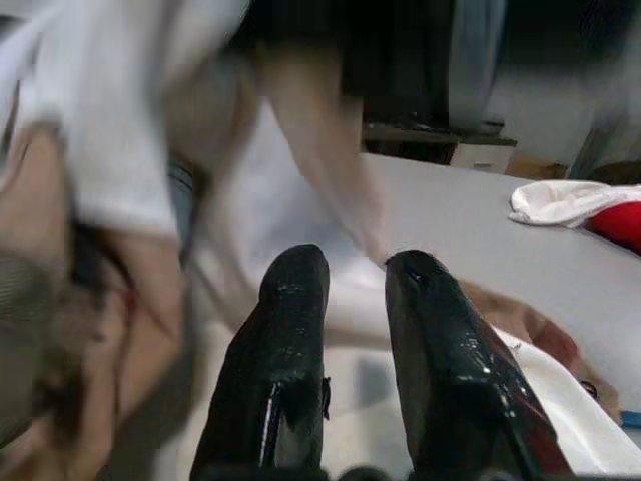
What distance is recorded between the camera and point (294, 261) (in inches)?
3.36

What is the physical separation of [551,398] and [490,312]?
11.1 cm

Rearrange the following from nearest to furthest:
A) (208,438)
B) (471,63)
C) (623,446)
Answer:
(208,438)
(471,63)
(623,446)

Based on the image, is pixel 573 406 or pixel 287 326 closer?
pixel 287 326

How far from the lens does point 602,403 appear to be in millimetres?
205

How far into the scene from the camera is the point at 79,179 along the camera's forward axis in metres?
0.101

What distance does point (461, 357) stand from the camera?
0.062m

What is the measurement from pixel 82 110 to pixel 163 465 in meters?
0.114

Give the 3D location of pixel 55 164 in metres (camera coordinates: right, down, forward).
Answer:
(-0.067, -0.019, 0.098)

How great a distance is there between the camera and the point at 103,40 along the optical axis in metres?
0.100

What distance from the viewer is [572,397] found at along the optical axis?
0.161 m

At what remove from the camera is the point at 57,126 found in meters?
0.103

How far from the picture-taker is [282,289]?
0.245 ft

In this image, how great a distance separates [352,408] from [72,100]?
0.482ft

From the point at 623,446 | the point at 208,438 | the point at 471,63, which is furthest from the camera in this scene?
the point at 623,446

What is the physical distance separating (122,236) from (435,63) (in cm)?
8.8

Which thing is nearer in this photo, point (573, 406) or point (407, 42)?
point (407, 42)

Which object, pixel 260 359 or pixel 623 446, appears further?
pixel 623 446

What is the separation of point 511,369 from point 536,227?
48.4 cm

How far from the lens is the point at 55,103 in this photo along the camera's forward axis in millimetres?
104

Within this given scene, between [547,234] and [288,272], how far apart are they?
472mm

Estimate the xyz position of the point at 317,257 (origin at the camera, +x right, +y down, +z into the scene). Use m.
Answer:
(-0.002, 0.003, 0.092)

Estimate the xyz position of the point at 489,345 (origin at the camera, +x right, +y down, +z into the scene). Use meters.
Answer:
(0.025, 0.016, 0.065)
